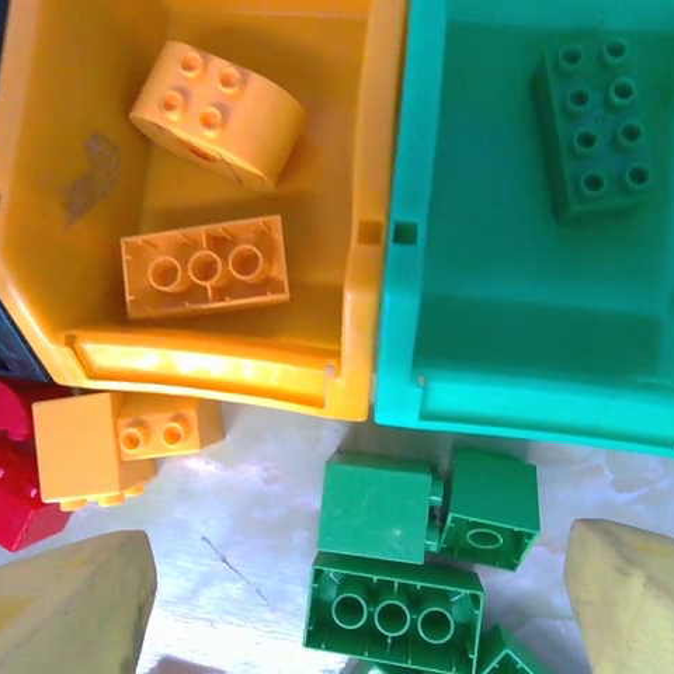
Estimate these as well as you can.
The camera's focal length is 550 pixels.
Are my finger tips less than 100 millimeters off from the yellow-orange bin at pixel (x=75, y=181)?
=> No.
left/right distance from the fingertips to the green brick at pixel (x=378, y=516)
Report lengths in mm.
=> right by 8
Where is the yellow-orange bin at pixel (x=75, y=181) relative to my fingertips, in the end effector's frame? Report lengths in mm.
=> left by 98 / up by 42 / forward by 126
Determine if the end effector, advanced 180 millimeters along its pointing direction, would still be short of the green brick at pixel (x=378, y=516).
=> No.
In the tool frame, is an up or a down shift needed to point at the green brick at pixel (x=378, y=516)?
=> down
